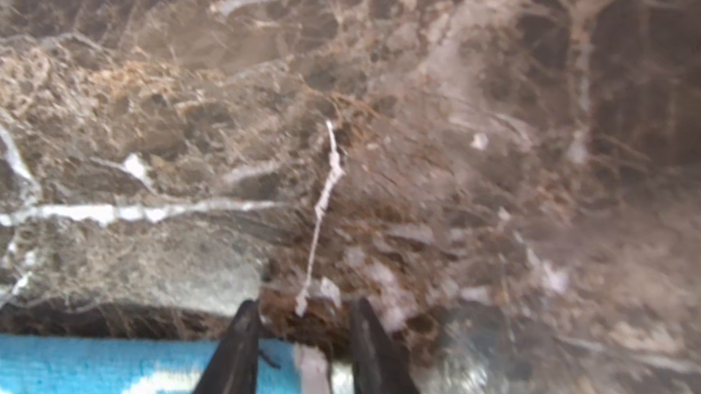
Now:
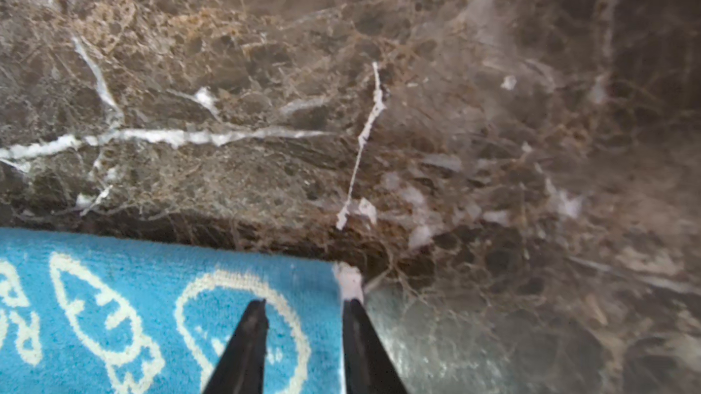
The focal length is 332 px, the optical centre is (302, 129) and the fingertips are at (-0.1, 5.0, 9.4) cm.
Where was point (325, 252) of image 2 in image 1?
[285, 341]
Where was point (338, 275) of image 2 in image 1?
[300, 361]
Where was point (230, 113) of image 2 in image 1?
[166, 184]
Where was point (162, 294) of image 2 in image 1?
out of view
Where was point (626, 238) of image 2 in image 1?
[619, 313]
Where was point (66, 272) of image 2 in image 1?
out of view
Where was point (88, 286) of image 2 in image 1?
out of view
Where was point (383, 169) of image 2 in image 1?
[345, 244]
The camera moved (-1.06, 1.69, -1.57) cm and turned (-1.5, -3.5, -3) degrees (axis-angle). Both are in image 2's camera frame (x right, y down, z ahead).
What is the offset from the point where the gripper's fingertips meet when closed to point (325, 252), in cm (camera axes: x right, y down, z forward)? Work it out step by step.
Same point in image 1: (285, 341)
Lens distortion: small
Without the rotation = (285, 341) rotated by (1.5, 3.5, 3) degrees = (295, 328)
Parallax in y = 328 - 252 = 76 px
Pixels from centre = 328 - 129 = 199 px
Depth = (focal length × move down - pixels from centre × move ahead) / parallax = (332 × 1.69 - 199 × (-1.57)) / 76 = (561.08 - (-312.43)) / 76 = 873.51 / 76 = 11.5 cm
Right of the camera ≈ 0.8 cm
Down from the camera ≈ 4.0 cm
Offset = (right, down, depth) - fingertips = (0.8, 4.0, 11.5) - (-0.1, 5.0, 9.4) = (0.9, -1.0, 2.1) cm
Between the fingers? no
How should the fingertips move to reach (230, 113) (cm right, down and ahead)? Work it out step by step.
Same point in image 1: (166, 184)
Lens distortion: small
Without the rotation = (166, 184) rotated by (1.5, 3.5, 3) degrees = (187, 167)
Parallax in y = 167 - 113 = 54 px
Pixels from centre = 167 - 129 = 38 px
Depth = (focal length × move down - pixels from centre × move ahead) / parallax = (332 × 1.69 - 38 × (-1.57)) / 54 = (561.08 - (-59.66)) / 54 = 620.74 / 54 = 11.5 cm
Right of the camera = (x - centre x) × depth / focal length = (230 - 302) × 11.5 / 332 = -2.5 cm
Down from the camera = (y - centre y) × depth / focal length = (113 - 129) × 11.5 / 332 = -0.6 cm
Offset = (right, down, depth) - fingertips = (-2.5, -0.6, 11.5) - (-0.1, 5.0, 9.4) = (-2.4, -5.6, 2.1) cm
Between the fingers? no
